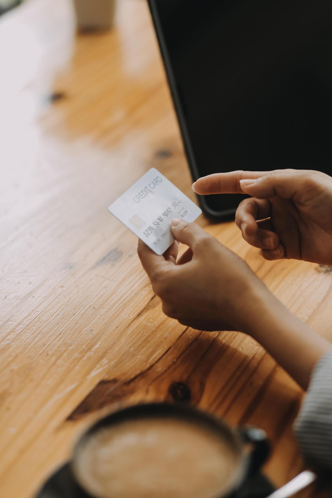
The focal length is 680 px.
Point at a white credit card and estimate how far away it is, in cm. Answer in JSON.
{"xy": [153, 209], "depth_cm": 53.8}
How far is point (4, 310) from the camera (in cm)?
56.3
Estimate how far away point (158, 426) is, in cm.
40.3
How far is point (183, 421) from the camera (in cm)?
40.3
